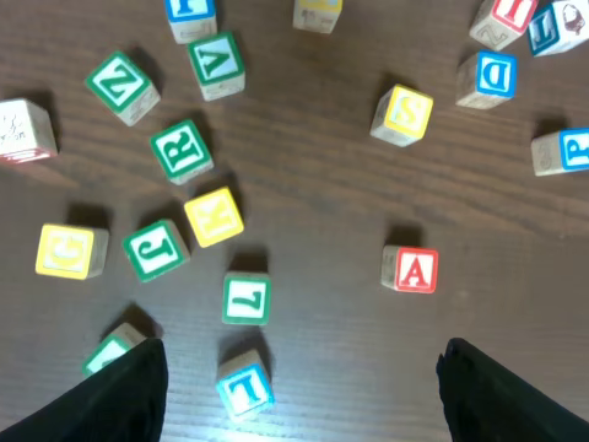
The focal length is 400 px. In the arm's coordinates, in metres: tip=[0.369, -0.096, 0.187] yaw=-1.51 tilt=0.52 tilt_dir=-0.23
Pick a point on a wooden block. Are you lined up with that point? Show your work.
Wooden block: pixel (215, 55)
Where the gripper would land: (256, 284)
Error right in the image ≈ -0.029 m
Error up in the image ≈ 0.146 m
Image right, in the arm's axes = (cos(yaw), sin(yaw)) = (cos(-1.51), sin(-1.51)) = (0.061, -0.998)
Image up, in the arm's axes = (-sin(yaw), cos(yaw)) = (0.998, 0.061)
Move = error right × image right + error up × image up = -0.029 × (0.061, -0.998) + 0.146 × (0.998, 0.061) = (0.144, 0.038) m
Goal = tip + move = (0.369, -0.096) + (0.144, 0.038) = (0.513, -0.058) m
Length of the move = √(0.144² + 0.038²) = 0.149 m
Lined up (within 0.02 m)? 0.149 ≥ 0.02, so no
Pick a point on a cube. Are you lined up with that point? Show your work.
Cube: pixel (119, 84)
Where the gripper would land: (256, 284)
Error right in the image ≈ -0.087 m
Error up in the image ≈ 0.123 m
Image right, in the arm's axes = (cos(yaw), sin(yaw)) = (cos(-1.51), sin(-1.51)) = (0.061, -0.998)
Image up, in the arm's axes = (-sin(yaw), cos(yaw)) = (0.998, 0.061)
Move = error right × image right + error up × image up = -0.087 × (0.061, -0.998) + 0.123 × (0.998, 0.061) = (0.117, 0.094) m
Goal = tip + move = (0.369, -0.096) + (0.117, 0.094) = (0.486, -0.002) m
Length of the move = √(0.117² + 0.094²) = 0.150 m
Lined up (within 0.02 m)? 0.150 ≥ 0.02, so no
